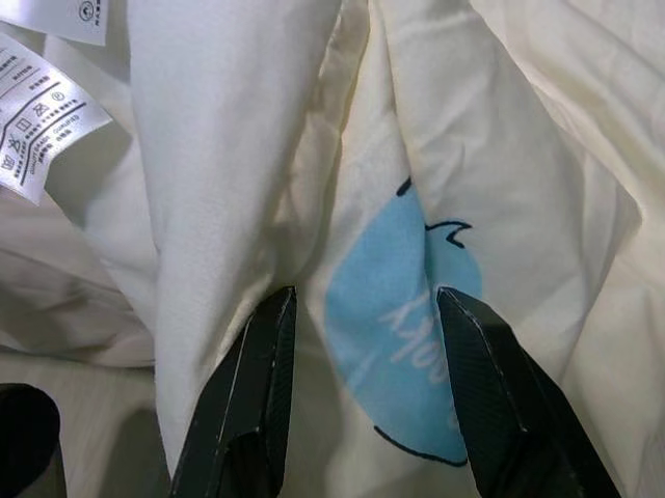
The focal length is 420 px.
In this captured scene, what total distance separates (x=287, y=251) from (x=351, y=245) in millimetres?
18

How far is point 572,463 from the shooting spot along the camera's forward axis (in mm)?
65

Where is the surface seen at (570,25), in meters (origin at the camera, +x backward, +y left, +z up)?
(-0.179, -0.102, 0.093)

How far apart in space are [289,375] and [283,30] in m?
0.077

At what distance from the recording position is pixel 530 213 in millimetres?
120

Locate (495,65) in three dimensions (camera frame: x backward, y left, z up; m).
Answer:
(-0.114, -0.045, 0.048)

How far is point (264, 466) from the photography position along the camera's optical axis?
0.071m

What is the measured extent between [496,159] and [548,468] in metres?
0.078

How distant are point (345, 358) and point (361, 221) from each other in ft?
0.122

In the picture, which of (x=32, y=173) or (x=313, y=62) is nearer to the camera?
(x=313, y=62)

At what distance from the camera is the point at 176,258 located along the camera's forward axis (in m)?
0.092

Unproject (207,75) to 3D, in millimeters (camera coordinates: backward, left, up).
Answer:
(-92, 27, 37)

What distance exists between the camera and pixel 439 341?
0.112 metres

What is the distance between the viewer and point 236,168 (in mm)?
92

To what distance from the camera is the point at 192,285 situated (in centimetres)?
9.0

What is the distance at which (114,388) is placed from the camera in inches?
25.25

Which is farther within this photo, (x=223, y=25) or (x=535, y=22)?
(x=535, y=22)

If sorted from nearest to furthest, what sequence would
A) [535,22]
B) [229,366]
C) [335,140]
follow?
[229,366], [335,140], [535,22]

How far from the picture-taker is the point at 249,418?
69mm

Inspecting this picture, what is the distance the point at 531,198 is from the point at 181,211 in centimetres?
9.5

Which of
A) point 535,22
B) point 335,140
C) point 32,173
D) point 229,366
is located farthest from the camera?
point 535,22

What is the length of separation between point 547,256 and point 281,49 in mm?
93

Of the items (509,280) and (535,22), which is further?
(535,22)
